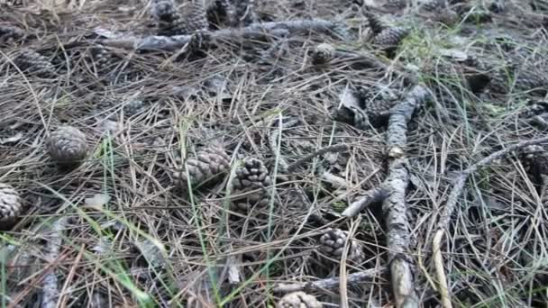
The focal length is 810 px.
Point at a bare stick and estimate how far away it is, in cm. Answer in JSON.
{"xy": [222, 33], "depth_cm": 123.5}
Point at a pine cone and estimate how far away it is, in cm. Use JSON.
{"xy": [204, 167], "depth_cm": 95.5}
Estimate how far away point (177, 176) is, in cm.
95.6
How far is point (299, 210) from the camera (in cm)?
94.0
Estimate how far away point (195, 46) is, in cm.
119.4
